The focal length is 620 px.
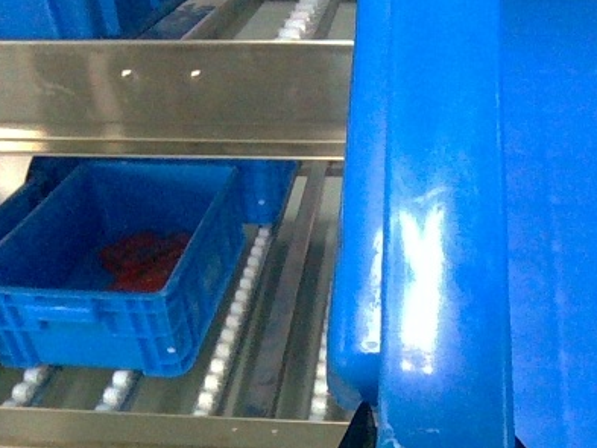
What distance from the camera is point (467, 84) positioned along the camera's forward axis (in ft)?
0.265

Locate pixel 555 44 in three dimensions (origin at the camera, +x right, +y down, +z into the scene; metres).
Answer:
(0.116, -0.081, 0.276)

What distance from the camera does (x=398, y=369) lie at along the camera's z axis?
6.9cm

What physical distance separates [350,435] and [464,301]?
0.025 m

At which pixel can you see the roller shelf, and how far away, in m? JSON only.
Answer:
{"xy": [231, 333], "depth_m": 0.971}

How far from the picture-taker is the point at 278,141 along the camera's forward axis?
0.543 m

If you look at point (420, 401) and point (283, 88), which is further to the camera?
point (283, 88)

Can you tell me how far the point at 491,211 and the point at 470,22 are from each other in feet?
0.090

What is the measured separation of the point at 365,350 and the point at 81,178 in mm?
1193

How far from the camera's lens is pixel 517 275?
0.210 meters

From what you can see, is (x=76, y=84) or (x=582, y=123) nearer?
(x=582, y=123)

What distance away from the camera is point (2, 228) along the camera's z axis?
3.561 ft

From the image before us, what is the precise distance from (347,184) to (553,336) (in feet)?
0.515

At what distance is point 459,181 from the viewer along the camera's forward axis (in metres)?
0.076

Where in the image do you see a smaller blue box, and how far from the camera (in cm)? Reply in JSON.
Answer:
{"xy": [104, 274], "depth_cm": 116.2}

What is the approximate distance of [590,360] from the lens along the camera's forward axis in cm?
22.3

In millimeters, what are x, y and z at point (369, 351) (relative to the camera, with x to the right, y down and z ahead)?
(9, 16, 73)

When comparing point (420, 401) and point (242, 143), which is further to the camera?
point (242, 143)

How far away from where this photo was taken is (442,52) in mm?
83
